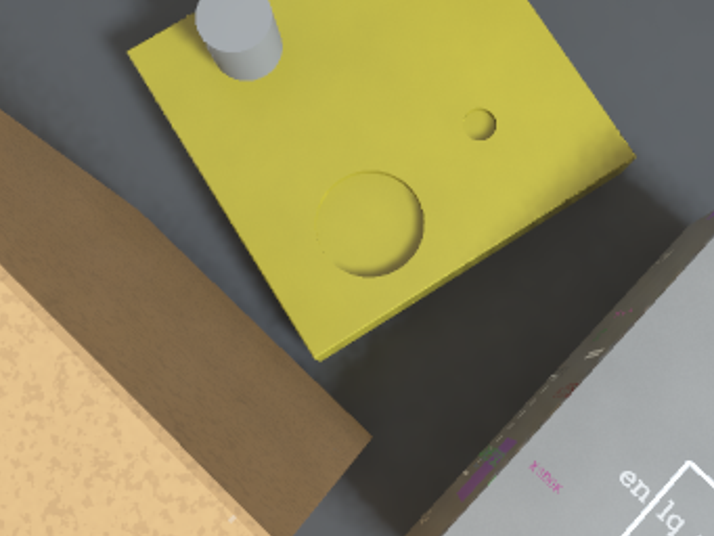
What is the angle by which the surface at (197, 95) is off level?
0°
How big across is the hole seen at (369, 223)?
4 cm
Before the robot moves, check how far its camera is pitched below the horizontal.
80°
